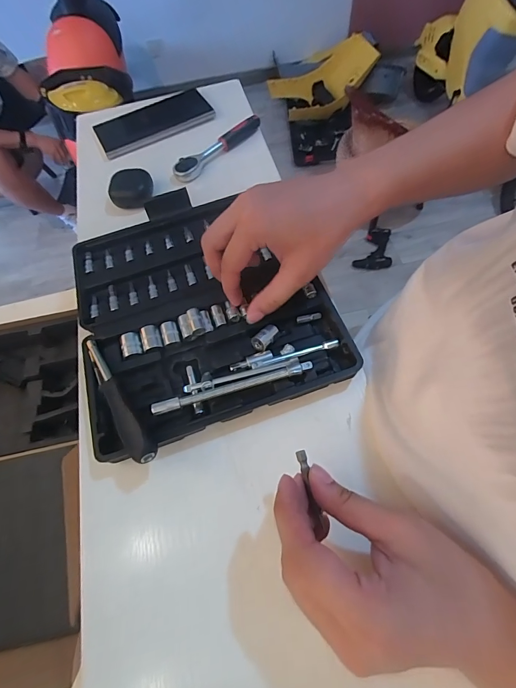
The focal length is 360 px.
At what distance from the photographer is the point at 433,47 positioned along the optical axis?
2.01 meters

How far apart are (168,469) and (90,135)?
1.578 ft

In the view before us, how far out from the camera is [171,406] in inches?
11.14

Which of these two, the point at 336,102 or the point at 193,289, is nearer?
the point at 193,289

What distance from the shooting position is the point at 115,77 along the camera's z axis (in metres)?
1.21

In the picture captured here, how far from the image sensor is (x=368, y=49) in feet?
6.83

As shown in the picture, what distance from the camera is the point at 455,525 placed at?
0.728 ft

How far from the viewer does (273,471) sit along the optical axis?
0.921 feet

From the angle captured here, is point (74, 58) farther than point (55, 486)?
Yes

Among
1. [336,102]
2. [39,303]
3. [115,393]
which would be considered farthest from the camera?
[336,102]

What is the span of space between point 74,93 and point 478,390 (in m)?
1.46

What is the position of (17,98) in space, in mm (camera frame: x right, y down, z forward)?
(-1030, -1052, 1529)

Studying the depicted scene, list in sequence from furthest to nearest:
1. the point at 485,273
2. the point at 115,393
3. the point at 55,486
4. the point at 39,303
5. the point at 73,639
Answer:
the point at 39,303
the point at 55,486
the point at 73,639
the point at 115,393
the point at 485,273

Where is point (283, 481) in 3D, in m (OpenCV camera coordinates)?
(0.015, 0.082, 0.213)

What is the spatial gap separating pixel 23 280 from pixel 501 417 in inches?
81.79

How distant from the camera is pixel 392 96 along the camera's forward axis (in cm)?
220.3

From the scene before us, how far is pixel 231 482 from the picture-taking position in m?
0.28

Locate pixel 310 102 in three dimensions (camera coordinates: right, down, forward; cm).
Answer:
(32.2, -148.4, 219.3)

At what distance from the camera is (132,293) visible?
35.3cm

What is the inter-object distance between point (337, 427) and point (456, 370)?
10.0cm

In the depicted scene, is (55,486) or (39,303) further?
(39,303)

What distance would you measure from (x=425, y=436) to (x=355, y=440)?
0.178 ft

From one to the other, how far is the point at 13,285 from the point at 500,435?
80.67 inches
